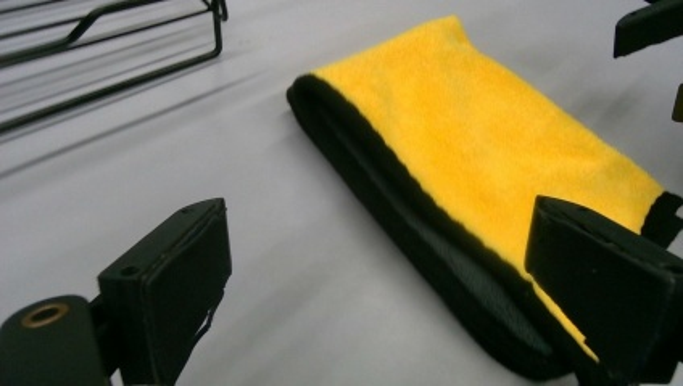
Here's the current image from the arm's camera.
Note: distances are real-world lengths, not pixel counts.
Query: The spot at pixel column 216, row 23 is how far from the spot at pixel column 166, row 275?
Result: 193 mm
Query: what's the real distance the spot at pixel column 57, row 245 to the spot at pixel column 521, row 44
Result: 348 mm
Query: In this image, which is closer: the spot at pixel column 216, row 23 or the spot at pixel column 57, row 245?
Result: The spot at pixel column 57, row 245
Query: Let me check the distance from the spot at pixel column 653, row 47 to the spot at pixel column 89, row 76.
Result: 472 mm
